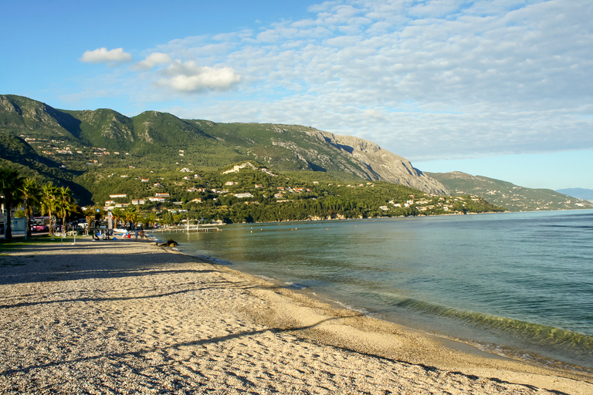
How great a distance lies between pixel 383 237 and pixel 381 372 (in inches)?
2179

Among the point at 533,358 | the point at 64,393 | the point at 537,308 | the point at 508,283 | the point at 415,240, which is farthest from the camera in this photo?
the point at 415,240

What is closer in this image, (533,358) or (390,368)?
(390,368)

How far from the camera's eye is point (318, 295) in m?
16.4

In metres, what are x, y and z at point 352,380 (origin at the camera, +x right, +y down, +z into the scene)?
(0.99, 3.24, 6.27)

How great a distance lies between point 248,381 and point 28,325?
20.1 ft

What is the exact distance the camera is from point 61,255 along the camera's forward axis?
25750 mm

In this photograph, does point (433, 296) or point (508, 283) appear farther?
point (508, 283)

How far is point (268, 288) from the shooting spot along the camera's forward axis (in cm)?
1789

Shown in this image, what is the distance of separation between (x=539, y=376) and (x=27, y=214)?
55.7 meters

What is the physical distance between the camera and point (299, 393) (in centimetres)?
552

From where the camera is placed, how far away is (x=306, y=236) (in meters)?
69.4

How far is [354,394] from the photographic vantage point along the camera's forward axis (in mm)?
5637

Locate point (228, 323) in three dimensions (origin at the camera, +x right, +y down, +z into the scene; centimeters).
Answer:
(-197, 369, 1037)

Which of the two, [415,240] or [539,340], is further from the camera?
[415,240]

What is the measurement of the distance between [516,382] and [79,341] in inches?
353

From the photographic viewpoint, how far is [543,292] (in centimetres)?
1672

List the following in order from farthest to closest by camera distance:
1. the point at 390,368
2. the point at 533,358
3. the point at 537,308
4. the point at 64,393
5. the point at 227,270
the point at 227,270, the point at 537,308, the point at 533,358, the point at 390,368, the point at 64,393

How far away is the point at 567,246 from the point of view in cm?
3756

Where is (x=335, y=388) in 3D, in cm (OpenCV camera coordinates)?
(64, 315, 584)

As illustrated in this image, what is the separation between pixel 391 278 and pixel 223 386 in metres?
17.1

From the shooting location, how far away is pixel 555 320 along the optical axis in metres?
12.3

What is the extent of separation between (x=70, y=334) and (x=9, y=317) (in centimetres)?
256
